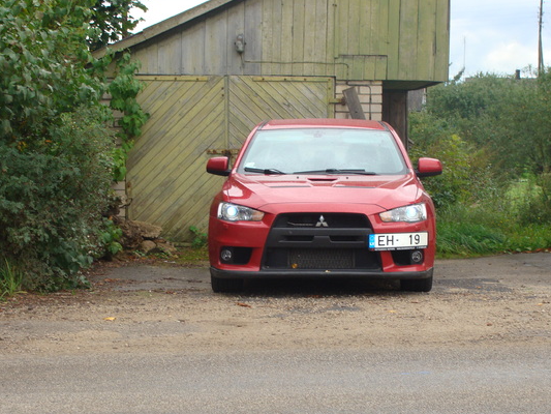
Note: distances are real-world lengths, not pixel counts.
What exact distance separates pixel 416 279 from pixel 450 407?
3.55 metres

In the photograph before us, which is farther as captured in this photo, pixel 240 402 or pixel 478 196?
pixel 478 196

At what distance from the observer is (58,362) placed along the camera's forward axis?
17.7 ft

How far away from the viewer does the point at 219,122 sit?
1263 cm

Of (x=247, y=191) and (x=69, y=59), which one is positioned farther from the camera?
(x=69, y=59)

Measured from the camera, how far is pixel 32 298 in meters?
7.64

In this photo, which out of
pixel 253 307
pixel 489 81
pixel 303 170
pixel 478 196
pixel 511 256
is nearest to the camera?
pixel 253 307

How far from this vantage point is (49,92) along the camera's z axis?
807 centimetres

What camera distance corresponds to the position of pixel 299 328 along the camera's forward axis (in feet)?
20.8

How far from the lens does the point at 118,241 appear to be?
11.5 meters

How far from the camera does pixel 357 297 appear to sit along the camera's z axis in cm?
780

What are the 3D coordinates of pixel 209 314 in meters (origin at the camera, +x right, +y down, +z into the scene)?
(-0.53, 0.86, 6.96)

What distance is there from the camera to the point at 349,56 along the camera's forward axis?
12835mm

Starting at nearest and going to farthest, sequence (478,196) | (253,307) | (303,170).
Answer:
1. (253,307)
2. (303,170)
3. (478,196)

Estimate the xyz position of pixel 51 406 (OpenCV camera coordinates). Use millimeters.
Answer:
(-1161, 1030, 4470)

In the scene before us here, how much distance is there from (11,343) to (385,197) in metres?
3.53

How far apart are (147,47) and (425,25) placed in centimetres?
411

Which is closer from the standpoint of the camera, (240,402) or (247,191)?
(240,402)

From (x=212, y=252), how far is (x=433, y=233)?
205 cm

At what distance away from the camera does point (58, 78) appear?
311 inches

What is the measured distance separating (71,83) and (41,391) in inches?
185

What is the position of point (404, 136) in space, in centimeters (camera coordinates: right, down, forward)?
(247, -135, 1653)

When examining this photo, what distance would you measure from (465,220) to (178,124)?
4722mm
